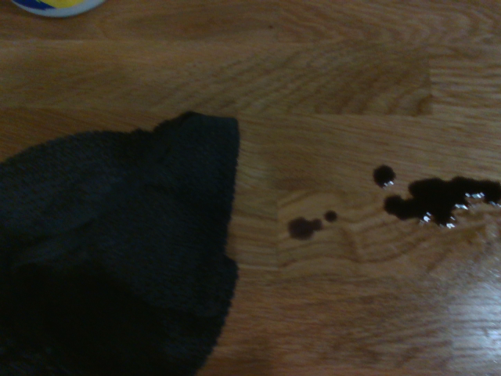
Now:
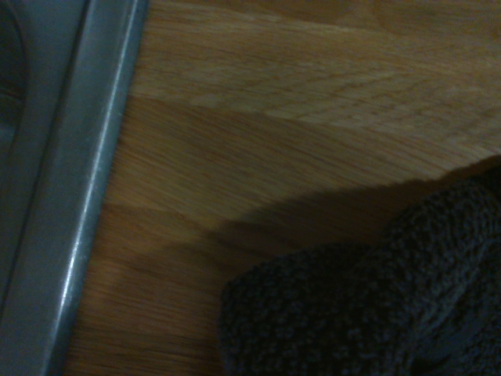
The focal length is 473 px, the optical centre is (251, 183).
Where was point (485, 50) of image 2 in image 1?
[177, 42]
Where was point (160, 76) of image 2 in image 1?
out of view
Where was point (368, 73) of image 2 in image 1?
[95, 69]
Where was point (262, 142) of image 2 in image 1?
[22, 125]
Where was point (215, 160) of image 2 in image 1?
out of view
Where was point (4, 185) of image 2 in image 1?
out of view
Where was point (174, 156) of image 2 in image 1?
out of view
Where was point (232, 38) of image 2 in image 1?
[4, 59]
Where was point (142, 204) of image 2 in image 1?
out of view
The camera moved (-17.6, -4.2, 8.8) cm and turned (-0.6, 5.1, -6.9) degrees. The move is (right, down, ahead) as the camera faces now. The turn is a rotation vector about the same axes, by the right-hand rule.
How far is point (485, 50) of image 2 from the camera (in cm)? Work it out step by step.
Match in image 1: (177, 42)
Lens distortion: small
Corrected for the turn = (177, 42) rotated by (0.6, -5.1, 6.9) degrees = (151, 24)
Shift in x = 151 - 485 = -334 px
Pixels from centre = 151 - 251 = -100 px
Depth = (focal length * move right - pixels from centre * move ahead) / shift = (473 * (-17.6) - (-100) * 8.8) / (-334) = (-8324.8 - (-880)) / (-334) = -7444.8 / (-334) = 22.3 cm
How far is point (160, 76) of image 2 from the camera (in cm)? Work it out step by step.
Match in image 1: out of view, so can't triangulate
Estimated depth ≈ 21.7 cm
